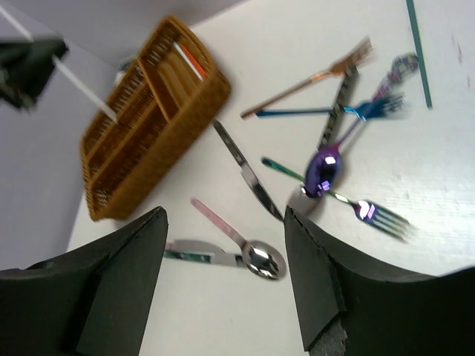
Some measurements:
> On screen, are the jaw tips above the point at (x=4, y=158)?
No.
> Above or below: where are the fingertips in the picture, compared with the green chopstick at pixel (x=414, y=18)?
The fingertips appear below the green chopstick at pixel (x=414, y=18) in the picture.
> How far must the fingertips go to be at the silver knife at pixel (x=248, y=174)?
The gap is 11.3 inches.
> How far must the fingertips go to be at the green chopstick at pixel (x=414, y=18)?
The gap is 14.0 inches.
